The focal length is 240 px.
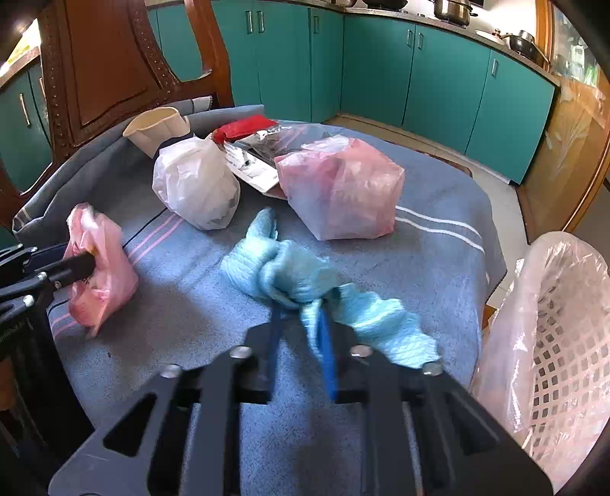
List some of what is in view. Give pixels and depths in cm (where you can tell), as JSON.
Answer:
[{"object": "blue cloth", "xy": [290, 273], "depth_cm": 11.4}, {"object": "lined basket", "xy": [553, 324]}]

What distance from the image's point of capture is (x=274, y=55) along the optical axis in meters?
0.705

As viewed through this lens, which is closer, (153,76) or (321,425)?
(321,425)

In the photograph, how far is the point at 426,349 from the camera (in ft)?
0.315

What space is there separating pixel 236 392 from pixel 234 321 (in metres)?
0.072

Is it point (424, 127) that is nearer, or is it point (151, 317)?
point (151, 317)

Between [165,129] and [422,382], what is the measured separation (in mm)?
261

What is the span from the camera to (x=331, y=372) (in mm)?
70

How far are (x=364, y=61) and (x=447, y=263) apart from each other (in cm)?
142.7

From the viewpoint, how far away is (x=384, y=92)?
3.627 feet

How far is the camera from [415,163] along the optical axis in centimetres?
21.4

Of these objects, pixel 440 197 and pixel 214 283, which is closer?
pixel 214 283

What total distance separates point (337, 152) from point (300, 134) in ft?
0.252

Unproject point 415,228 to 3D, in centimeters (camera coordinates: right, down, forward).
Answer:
(8.7, -1.5, 16.5)

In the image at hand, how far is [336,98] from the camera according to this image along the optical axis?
124.3 cm

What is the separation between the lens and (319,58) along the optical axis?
91.4cm

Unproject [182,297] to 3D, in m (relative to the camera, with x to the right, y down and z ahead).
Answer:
(-0.080, 0.033, 0.140)

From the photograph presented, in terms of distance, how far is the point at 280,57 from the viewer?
2.401 ft
